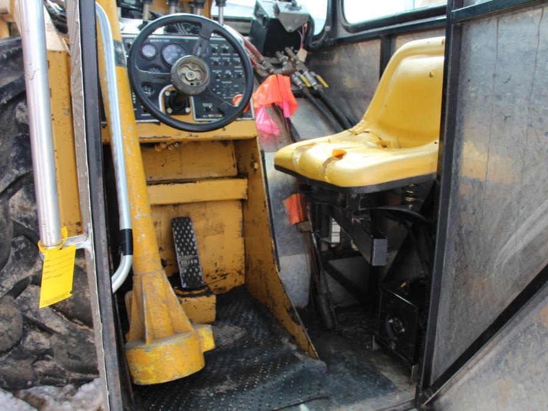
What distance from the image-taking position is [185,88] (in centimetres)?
162

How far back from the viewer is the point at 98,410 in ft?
5.05

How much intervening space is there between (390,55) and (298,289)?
1259 millimetres

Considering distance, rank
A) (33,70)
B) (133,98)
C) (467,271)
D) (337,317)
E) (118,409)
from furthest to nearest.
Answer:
(337,317) > (133,98) > (467,271) > (118,409) > (33,70)

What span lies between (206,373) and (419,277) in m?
0.86

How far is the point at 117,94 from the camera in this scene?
50.6 inches

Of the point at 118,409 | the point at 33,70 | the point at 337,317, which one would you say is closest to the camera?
the point at 33,70

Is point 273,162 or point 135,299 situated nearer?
point 135,299

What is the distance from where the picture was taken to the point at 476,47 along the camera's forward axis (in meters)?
1.19

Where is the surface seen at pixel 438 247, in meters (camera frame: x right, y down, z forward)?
(0.46, 0.12, 1.35)

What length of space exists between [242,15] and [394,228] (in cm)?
169

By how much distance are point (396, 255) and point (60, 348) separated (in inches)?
57.3

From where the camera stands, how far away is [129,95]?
1.42 meters

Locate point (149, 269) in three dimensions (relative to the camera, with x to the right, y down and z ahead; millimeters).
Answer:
(-351, 180, 1373)

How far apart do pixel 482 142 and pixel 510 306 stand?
0.40 meters

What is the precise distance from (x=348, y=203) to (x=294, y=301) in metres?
0.69

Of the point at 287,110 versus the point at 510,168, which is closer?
the point at 510,168

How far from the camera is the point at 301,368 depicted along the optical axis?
66.5 inches

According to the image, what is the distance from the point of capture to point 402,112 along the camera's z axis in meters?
1.88

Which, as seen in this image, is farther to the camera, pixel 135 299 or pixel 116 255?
pixel 116 255

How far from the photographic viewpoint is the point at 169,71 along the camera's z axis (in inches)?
69.2

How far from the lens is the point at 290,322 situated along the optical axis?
1884 millimetres

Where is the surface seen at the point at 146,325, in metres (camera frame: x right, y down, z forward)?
(-0.36, 0.34, 1.36)
